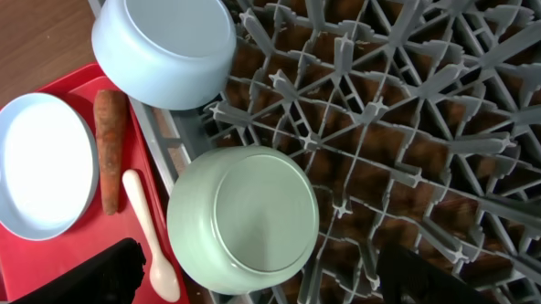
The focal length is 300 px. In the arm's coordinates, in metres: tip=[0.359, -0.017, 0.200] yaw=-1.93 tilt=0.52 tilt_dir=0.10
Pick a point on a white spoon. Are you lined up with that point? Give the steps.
White spoon: pixel (163, 275)
Spot straight below the gripper: (301, 198)
Gap right in the image ~ -0.159 m
Gap up in the image ~ -0.102 m
Image right, in the arm's axes = (cos(yaw), sin(yaw)) = (cos(-1.93), sin(-1.93)) = (-0.352, -0.936)
Image up, in the arm's axes = (-sin(yaw), cos(yaw)) = (0.936, -0.352)
Move = gap right * image right + gap up * image up = -0.159 * (-0.352, -0.936) + (-0.102) * (0.936, -0.352) = (-0.040, 0.185) m
Target = tip + move = (0.359, -0.017) + (-0.040, 0.185) = (0.319, 0.168) m
Length of the move = sqrt((-0.040)**2 + 0.185**2) = 0.189 m
Lined up (within 0.02 m)? 0.189 >= 0.02, so no
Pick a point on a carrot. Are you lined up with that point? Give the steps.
Carrot: pixel (110, 108)
Spot straight below the gripper: (301, 198)
Gap right in the image ~ -0.212 m
Gap up in the image ~ 0.081 m
Image right, in the arm's axes = (cos(yaw), sin(yaw)) = (cos(-1.93), sin(-1.93)) = (-0.352, -0.936)
Image up, in the arm's axes = (-sin(yaw), cos(yaw)) = (0.936, -0.352)
Move = gap right * image right + gap up * image up = -0.212 * (-0.352, -0.936) + 0.081 * (0.936, -0.352) = (0.150, 0.170) m
Target = tip + move = (0.359, -0.017) + (0.150, 0.170) = (0.509, 0.153) m
Length of the move = sqrt(0.150**2 + 0.170**2) = 0.227 m
Lined up (within 0.02 m)? 0.227 >= 0.02, so no
